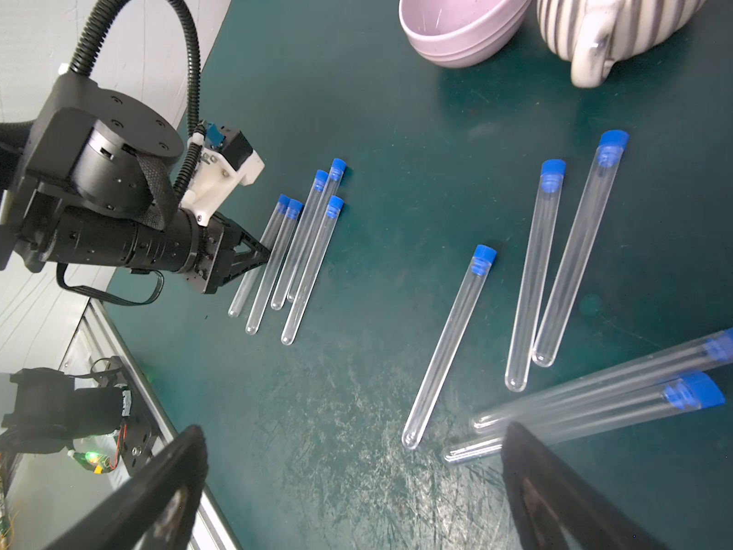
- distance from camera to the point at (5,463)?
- 0.625m
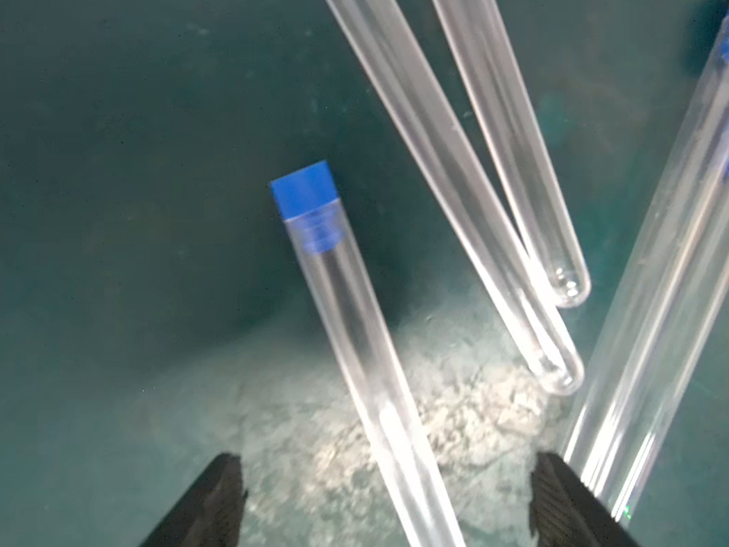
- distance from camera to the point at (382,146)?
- 0.124m
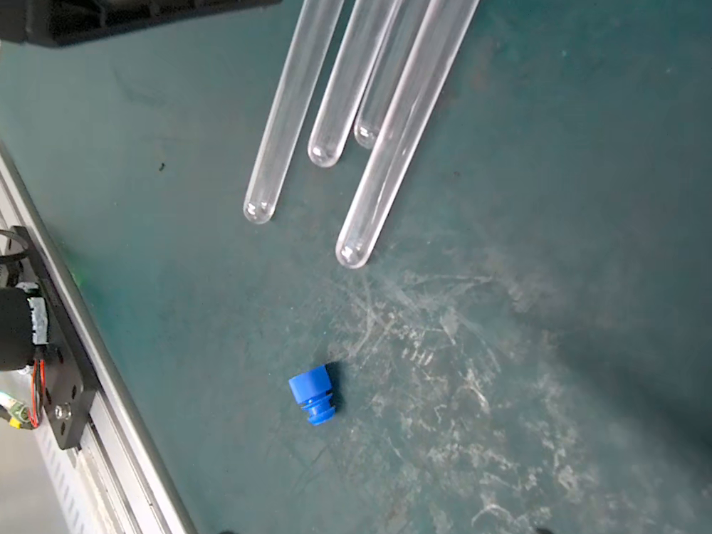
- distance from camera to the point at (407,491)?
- 0.177m
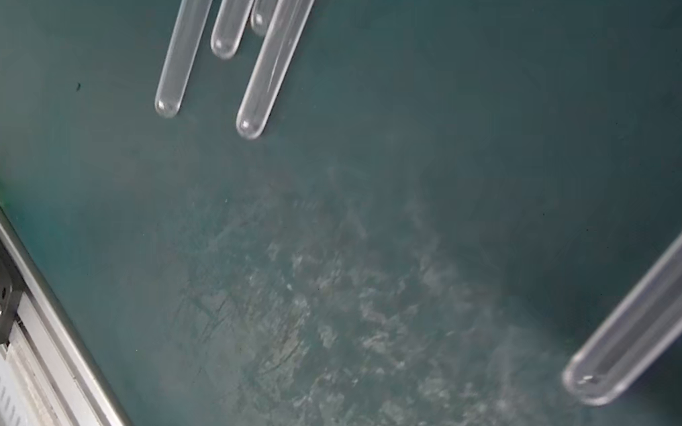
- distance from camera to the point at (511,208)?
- 0.173m
